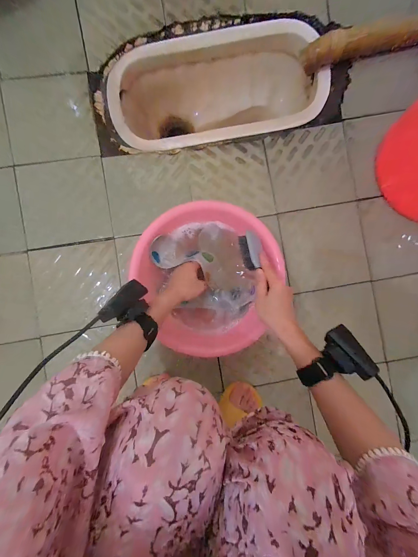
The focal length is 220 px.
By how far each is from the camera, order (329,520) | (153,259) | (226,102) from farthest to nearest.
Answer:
(226,102) > (153,259) > (329,520)

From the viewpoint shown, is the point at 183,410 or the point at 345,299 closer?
the point at 183,410

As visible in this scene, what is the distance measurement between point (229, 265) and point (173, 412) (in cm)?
34.7

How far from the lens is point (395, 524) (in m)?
0.193

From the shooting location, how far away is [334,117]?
0.540m

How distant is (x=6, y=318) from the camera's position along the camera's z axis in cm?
51.9

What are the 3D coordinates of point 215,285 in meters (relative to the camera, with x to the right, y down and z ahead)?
(0.014, 0.016, 0.498)

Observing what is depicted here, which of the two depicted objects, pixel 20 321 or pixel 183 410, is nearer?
pixel 183 410

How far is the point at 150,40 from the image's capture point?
21.51 inches

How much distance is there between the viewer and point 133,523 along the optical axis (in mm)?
172

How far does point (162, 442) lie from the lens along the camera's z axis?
0.585 feet

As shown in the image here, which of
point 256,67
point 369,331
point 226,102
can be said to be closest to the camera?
point 369,331

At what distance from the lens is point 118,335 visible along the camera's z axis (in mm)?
287

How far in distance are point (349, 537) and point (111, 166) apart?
2.202 ft

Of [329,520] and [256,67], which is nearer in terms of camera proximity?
[329,520]

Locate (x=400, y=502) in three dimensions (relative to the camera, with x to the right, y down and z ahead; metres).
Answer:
(0.169, 0.198, 0.197)

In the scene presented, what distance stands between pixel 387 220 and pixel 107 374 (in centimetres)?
70.9

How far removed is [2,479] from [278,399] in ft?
1.712

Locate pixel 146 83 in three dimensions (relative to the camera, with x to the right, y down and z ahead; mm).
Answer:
(-172, -532, 608)

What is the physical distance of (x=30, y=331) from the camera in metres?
0.517

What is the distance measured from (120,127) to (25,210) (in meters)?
0.307

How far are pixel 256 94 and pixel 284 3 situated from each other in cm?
18.9

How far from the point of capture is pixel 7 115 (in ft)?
1.679
